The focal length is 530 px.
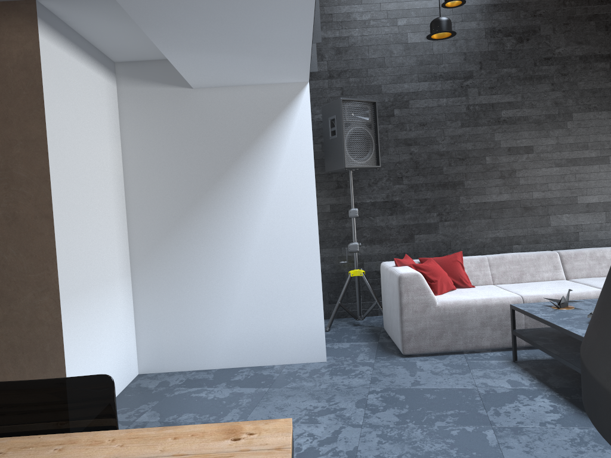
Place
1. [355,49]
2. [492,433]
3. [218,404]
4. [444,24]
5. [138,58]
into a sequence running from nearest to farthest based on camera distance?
[492,433]
[218,404]
[444,24]
[138,58]
[355,49]

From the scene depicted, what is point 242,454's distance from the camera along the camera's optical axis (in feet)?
3.71

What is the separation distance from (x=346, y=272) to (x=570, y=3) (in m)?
3.83

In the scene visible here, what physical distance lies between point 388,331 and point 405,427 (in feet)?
6.36

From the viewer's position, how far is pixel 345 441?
2799mm

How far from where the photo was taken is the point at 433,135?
229 inches

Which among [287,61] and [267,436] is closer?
[267,436]

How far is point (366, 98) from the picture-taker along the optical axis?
580 cm

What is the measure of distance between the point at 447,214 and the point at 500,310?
1834 millimetres

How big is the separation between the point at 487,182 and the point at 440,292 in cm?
192

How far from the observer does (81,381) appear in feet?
4.73

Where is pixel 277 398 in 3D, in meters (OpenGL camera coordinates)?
(-0.19, -1.13, -3.51)

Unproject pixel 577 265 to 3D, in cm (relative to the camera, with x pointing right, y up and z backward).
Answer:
(253, -35, -491)

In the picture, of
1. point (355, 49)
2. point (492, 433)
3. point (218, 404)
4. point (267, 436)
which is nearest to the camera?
point (267, 436)

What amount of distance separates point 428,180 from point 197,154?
2754mm

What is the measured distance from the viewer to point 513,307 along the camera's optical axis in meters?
3.90

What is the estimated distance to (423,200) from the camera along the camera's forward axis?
19.2 feet

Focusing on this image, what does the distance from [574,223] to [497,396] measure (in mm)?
3342

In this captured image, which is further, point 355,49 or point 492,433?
point 355,49

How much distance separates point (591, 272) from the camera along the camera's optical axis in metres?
4.89

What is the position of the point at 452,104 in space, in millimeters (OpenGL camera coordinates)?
(1617, 1356, -5817)

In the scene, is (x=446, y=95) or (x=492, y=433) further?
(x=446, y=95)

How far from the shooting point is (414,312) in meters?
4.21
